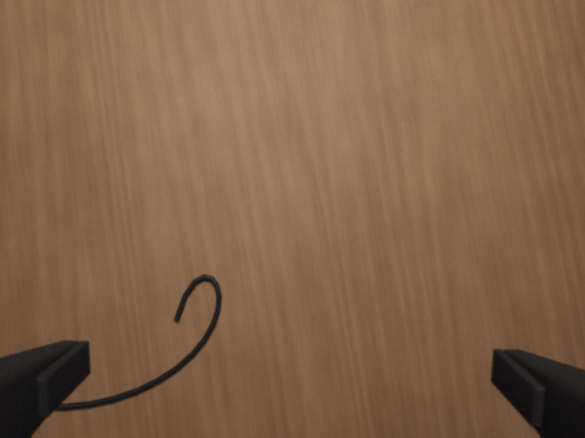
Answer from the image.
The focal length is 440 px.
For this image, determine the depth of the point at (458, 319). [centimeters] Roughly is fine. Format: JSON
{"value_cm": 34}
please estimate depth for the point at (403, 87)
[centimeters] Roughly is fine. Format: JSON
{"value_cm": 35}
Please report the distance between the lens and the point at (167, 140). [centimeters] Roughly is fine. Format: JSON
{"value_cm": 33}
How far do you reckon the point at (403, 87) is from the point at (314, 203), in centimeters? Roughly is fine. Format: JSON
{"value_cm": 12}
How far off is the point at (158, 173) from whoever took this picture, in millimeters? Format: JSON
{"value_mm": 331}
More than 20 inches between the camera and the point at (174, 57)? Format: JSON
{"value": false}
